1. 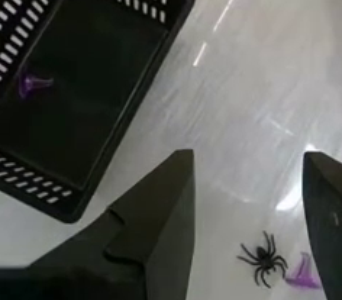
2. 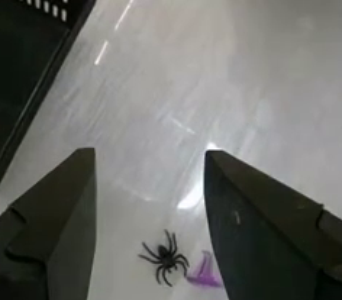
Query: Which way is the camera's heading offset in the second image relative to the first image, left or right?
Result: Right
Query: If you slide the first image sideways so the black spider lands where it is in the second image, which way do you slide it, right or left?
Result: Left
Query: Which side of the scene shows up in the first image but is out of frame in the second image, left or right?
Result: Left
